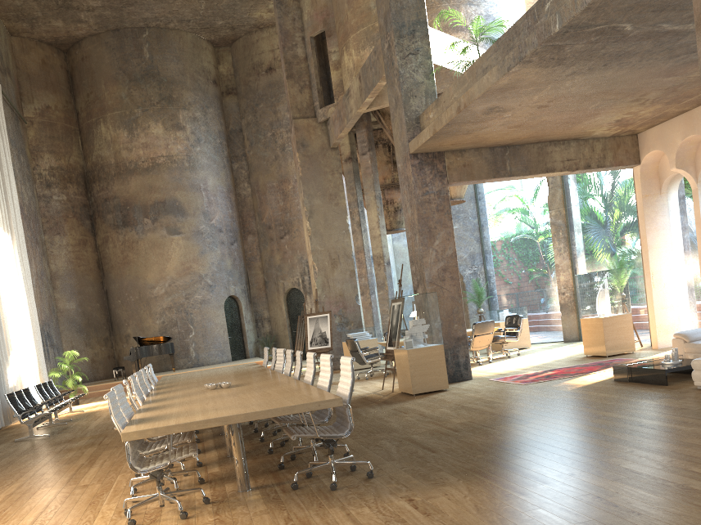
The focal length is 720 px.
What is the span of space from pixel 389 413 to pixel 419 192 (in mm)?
4232

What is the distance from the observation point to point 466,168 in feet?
40.6

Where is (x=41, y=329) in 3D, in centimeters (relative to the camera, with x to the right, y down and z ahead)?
(-881, 191, 2060)

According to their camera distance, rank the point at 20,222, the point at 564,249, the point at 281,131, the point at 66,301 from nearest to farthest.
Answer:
the point at 564,249
the point at 20,222
the point at 66,301
the point at 281,131

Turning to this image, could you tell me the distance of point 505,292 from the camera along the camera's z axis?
36.3m

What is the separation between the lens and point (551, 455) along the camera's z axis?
5700mm

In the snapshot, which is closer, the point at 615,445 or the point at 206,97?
the point at 615,445

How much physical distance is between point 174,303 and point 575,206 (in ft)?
60.1

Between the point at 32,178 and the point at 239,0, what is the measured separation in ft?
28.2

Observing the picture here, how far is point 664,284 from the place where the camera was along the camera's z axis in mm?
13076

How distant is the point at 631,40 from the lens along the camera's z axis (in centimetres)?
804

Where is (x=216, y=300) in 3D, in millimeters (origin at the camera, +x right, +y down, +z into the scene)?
(-4577, 1312, 24749)

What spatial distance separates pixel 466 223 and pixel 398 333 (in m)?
30.6

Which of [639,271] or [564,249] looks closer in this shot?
[564,249]

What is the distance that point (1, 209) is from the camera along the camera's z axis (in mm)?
17646

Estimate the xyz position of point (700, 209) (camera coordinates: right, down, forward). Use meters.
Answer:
(5.87, -0.87, 12.25)

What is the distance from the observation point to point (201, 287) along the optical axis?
24.5 m

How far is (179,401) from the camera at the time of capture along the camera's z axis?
680 cm

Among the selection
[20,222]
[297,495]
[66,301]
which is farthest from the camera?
[66,301]

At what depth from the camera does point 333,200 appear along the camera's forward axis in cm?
1902

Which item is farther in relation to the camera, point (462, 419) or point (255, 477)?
point (462, 419)

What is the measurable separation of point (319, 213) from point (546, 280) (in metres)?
22.2

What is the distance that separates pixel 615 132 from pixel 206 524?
33.9ft
